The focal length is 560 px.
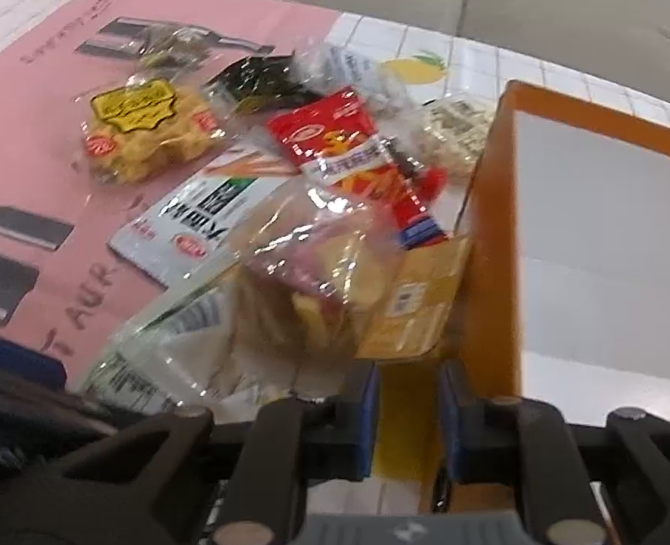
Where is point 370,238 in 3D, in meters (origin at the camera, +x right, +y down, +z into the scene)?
(0.016, -0.015, 0.254)

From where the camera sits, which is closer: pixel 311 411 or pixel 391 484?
pixel 311 411

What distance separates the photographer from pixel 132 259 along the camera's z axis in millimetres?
297

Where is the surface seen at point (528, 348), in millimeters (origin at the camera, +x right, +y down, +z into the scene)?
(103, 42, 291)

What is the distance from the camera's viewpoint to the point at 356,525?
0.059 m

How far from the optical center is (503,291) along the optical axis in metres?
0.158

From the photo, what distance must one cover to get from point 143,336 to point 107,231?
0.464ft

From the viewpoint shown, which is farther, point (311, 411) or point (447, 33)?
point (447, 33)

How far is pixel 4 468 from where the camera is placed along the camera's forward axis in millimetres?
92

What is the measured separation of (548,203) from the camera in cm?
30.2

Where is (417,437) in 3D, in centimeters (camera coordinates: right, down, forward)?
(3.6, 7.5, 24.8)

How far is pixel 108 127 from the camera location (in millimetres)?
335

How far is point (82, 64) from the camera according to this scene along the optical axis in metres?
0.432

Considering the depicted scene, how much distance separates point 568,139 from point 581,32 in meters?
0.450

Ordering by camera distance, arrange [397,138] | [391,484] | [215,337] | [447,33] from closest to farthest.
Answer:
[215,337] → [391,484] → [397,138] → [447,33]

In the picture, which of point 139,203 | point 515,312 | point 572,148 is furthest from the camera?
point 139,203

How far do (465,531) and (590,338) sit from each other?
0.903ft

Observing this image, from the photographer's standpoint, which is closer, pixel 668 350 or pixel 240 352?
pixel 240 352

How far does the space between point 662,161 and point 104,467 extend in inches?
11.48

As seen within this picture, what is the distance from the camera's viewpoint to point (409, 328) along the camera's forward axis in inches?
9.05

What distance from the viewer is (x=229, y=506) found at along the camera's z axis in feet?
0.214

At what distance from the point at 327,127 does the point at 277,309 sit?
15.5cm

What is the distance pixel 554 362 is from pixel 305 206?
0.156m
